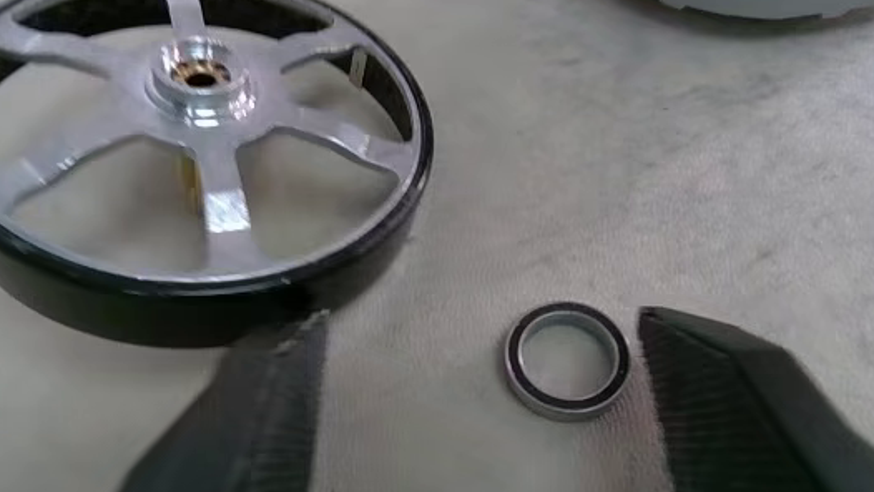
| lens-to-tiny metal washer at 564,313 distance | 11.6 cm. |
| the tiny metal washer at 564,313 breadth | 2.1 cm. |
